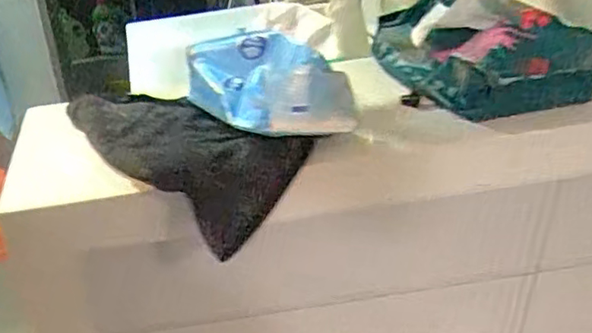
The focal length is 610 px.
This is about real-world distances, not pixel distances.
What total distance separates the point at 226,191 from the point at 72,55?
2.03m

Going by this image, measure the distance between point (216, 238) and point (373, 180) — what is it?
0.466 ft

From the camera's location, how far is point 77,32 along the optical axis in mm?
2256

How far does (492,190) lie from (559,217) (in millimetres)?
99

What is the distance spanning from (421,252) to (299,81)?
0.21m

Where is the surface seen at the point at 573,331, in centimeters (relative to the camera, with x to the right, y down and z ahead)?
(30.0, 18.5, 73.1)

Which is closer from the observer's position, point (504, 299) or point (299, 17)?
point (299, 17)

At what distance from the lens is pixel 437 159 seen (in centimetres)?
55.1

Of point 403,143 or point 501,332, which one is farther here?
point 501,332

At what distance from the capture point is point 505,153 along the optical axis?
55.5 centimetres

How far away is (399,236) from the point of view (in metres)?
0.57

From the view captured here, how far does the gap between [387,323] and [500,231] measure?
151 millimetres

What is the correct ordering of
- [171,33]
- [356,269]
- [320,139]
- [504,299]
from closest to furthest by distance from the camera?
1. [320,139]
2. [356,269]
3. [504,299]
4. [171,33]

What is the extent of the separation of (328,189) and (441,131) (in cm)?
11.4

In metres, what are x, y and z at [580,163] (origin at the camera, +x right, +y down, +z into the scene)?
(0.231, 0.001, 0.566)

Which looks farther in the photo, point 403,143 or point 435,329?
point 435,329

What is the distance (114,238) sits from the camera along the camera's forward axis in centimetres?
50.1

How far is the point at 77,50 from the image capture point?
2287mm

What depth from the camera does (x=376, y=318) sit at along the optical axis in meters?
0.66

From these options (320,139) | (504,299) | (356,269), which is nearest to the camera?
(320,139)

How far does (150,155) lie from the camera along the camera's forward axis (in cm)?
50.7

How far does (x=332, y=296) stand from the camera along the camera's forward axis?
593mm

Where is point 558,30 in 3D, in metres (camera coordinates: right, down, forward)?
(0.214, -0.111, 0.578)
